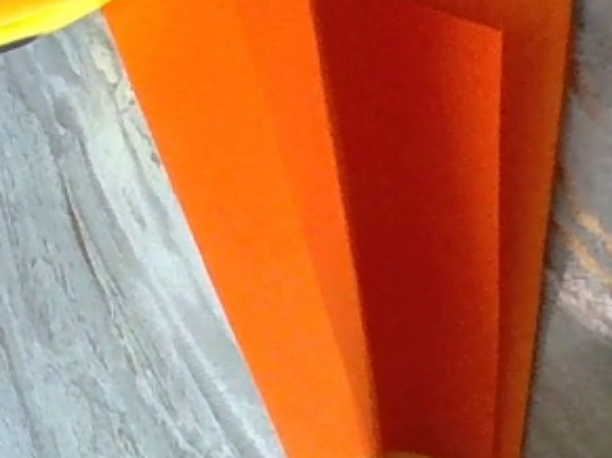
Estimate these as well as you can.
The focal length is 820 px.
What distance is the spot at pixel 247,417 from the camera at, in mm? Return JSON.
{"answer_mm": 122}

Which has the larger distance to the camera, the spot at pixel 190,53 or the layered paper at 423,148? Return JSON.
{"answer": "spot at pixel 190,53"}

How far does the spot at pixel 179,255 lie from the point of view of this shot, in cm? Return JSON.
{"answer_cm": 13.0}

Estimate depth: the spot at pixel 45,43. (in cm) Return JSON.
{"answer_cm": 15.6}

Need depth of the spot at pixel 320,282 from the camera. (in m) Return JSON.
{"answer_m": 0.099}

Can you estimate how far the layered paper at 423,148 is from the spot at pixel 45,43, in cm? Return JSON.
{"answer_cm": 10.2}

